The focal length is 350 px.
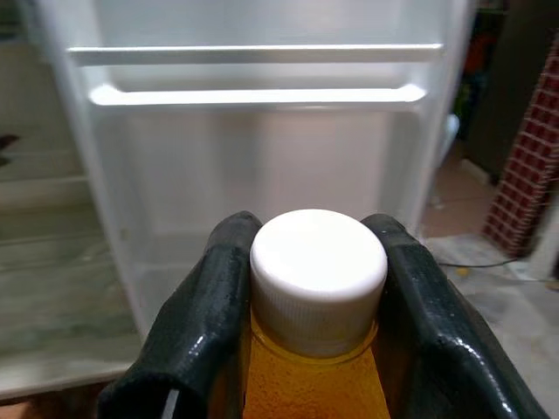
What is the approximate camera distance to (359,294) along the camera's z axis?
0.211 feet

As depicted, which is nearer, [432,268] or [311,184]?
[432,268]

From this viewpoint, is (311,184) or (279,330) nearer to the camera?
(279,330)

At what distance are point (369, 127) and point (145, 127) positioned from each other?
25.4 cm

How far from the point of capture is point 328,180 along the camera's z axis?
0.45m

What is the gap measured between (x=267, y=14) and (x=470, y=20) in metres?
0.18

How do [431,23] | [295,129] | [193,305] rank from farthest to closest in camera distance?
[295,129] → [431,23] → [193,305]

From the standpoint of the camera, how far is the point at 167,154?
42.1cm

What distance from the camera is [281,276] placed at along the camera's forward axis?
6.6cm

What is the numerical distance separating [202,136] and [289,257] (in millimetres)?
367

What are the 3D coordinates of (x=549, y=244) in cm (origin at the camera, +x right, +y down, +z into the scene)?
(91.9, 13.3, 119.6)

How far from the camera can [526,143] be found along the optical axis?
1.23m

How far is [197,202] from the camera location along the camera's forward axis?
1.521ft

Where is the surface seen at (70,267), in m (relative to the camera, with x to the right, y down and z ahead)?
(-0.431, 0.128, 0.728)

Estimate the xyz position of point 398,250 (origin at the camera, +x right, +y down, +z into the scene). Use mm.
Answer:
(25, 9, 73)

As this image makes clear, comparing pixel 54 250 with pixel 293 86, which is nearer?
pixel 293 86

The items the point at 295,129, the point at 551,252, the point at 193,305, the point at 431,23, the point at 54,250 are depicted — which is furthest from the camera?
the point at 551,252

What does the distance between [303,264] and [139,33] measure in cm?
35.6

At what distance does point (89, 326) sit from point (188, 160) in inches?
22.58

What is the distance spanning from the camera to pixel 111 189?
14.93 inches

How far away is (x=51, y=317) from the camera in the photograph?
762 millimetres

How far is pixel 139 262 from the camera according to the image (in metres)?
0.44

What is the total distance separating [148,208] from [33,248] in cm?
53.9
